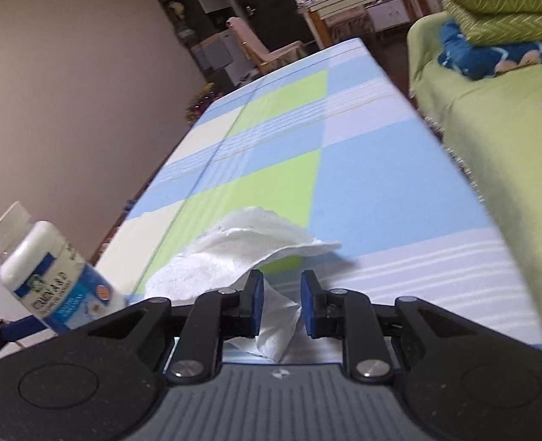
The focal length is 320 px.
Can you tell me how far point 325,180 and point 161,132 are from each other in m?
3.505

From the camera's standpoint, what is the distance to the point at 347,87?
0.420m

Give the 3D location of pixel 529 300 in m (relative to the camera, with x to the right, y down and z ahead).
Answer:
(0.122, 0.040, 0.110)

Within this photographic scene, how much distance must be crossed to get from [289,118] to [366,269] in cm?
31.3

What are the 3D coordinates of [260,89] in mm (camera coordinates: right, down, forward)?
(-24, -289, 662)

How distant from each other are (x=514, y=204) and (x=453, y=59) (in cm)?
59.4

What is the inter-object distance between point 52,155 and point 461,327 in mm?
2773

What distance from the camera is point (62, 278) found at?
8.08 inches

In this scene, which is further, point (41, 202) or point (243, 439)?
point (41, 202)

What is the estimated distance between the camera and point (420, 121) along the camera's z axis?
10.40 inches

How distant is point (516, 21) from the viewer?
57.2cm

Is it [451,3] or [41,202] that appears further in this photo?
[41,202]

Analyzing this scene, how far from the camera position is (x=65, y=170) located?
2196 millimetres

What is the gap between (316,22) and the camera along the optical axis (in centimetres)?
240.7

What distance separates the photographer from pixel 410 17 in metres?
2.761

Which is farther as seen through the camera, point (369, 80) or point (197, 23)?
point (197, 23)

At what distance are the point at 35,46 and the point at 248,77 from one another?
11.150ft

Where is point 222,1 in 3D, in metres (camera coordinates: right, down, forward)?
(-0.909, -3.879, 4.665)

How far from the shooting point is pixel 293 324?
142 millimetres

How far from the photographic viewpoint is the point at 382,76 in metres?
0.388

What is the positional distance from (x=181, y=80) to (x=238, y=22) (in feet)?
4.755

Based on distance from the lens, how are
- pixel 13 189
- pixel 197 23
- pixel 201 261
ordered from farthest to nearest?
pixel 197 23 > pixel 13 189 > pixel 201 261

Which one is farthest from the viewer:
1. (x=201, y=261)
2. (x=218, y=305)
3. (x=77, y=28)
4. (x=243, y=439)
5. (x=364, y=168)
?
(x=77, y=28)
